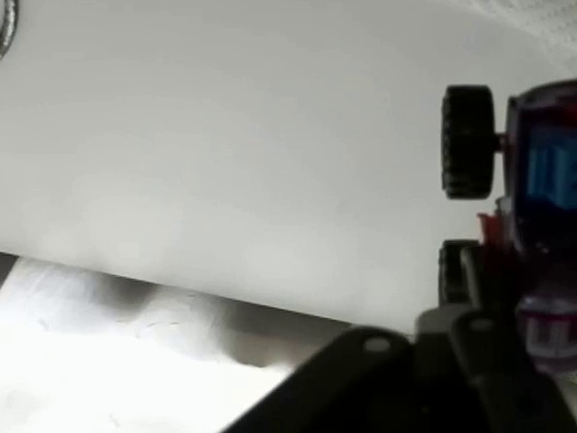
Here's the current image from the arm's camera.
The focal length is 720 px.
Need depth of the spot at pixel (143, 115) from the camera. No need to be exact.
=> Around 37 centimetres.
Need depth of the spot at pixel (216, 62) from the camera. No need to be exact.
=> Around 34 centimetres.
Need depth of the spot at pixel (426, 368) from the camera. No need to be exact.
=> Around 12 centimetres.
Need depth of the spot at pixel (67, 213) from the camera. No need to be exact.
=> Around 44 centimetres.
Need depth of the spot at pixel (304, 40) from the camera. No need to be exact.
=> Around 32 centimetres.
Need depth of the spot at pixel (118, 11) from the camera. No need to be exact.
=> Around 33 centimetres.
